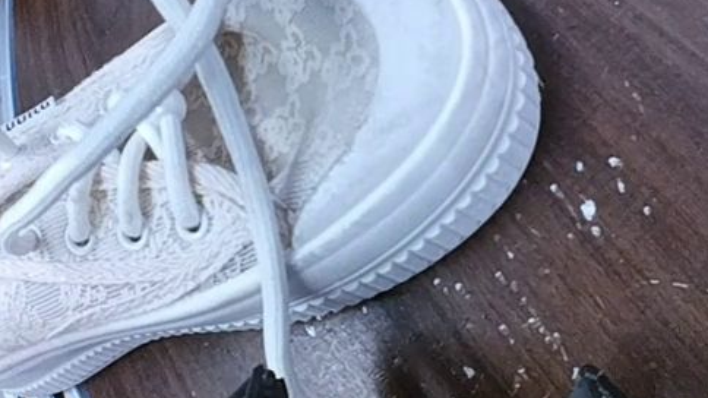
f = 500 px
compared to the sole at pixel x=470, y=199, the shoe at pixel x=332, y=111 is more to the left in this shot.
The answer for where the shoe at pixel x=332, y=111 is vertically in the image relative to the sole at pixel x=470, y=199 is up.
